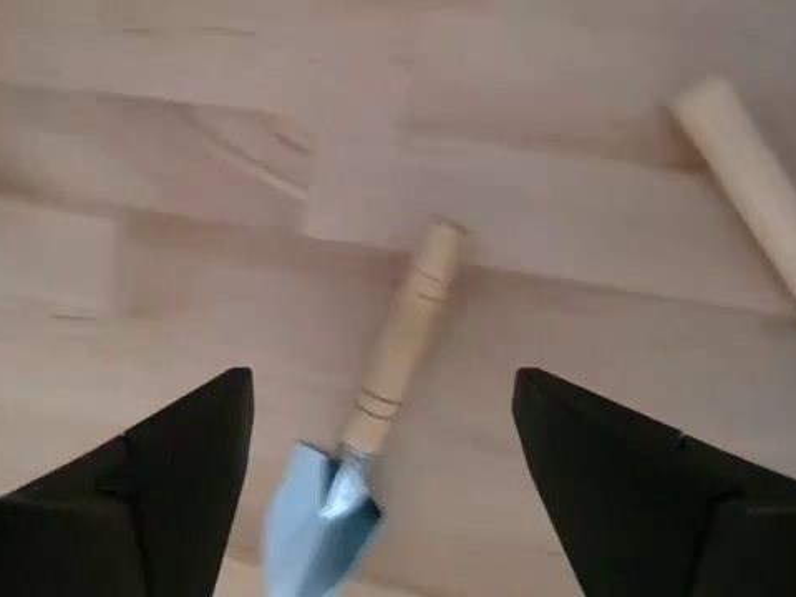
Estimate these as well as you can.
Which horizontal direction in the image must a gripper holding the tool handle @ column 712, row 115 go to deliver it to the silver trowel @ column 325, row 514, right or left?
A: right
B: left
B

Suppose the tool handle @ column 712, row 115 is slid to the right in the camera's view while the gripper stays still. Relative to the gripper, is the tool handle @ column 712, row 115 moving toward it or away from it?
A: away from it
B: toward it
A

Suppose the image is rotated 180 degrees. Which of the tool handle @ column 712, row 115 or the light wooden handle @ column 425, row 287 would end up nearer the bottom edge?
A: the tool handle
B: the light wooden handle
A

